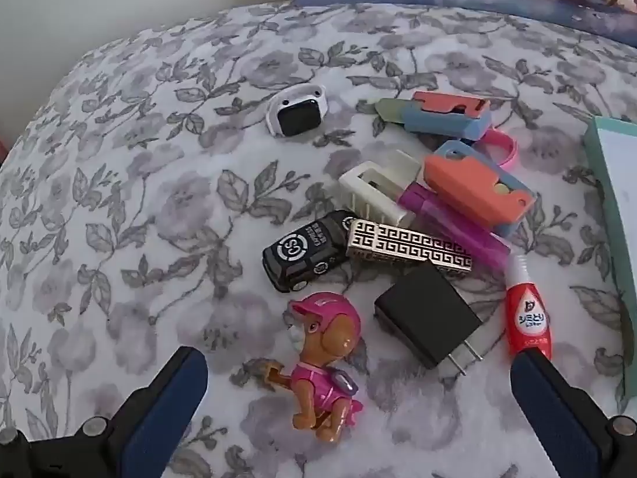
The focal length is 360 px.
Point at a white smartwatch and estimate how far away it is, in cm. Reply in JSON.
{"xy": [298, 108], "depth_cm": 28.6}
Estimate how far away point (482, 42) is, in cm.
35.5
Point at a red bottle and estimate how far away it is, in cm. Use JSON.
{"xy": [525, 313], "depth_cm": 19.7}
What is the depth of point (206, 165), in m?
0.300
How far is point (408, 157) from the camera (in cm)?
24.1
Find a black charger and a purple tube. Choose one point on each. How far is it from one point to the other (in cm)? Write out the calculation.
Black charger: pixel (422, 308), depth ≈ 19.7 cm
Purple tube: pixel (490, 250), depth ≈ 21.9 cm
Gap in the image plane ≈ 5.9 cm
Depth gap = 21.9 − 19.7 = 2.2 cm
Straight-line distance = √(gap in the image plane² + depth gap²) = √(5.9² + 2.2²) = 6.3 cm
